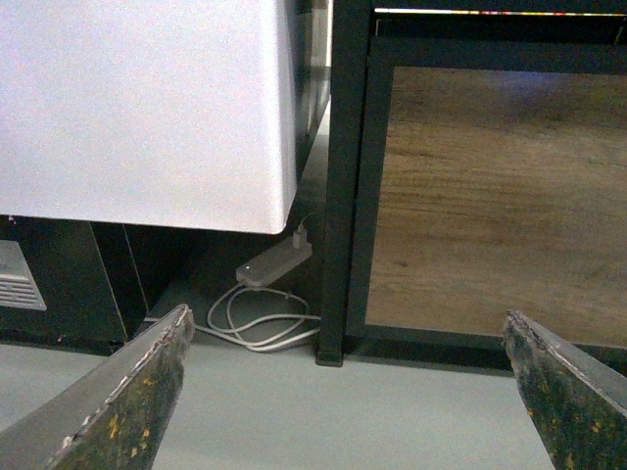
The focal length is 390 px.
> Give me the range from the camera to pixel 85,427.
6.1 centimetres.
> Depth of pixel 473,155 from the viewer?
48.1 centimetres.
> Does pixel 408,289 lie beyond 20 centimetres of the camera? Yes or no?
Yes.
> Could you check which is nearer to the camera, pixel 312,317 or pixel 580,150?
Pixel 580,150.
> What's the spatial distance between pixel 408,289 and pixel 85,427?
57.9 centimetres.
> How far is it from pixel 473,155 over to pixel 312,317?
48.8 centimetres.
